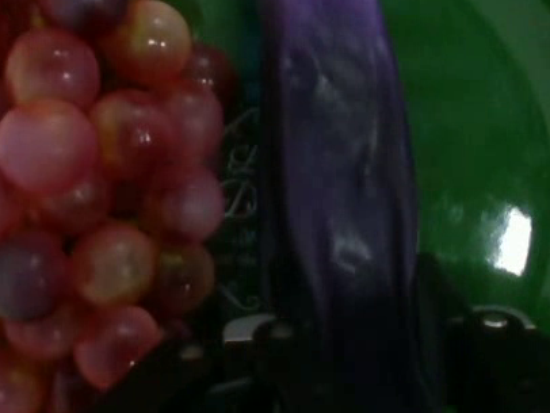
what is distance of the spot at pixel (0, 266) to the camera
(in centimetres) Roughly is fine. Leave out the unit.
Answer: 18
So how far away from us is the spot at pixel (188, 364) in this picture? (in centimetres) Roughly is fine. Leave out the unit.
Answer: 14
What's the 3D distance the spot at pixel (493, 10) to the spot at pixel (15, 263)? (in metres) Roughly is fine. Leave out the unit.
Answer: 0.14
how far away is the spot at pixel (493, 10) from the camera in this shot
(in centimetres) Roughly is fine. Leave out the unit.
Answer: 23
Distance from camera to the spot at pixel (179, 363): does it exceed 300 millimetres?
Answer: No.
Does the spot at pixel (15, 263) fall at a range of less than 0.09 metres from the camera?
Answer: No.
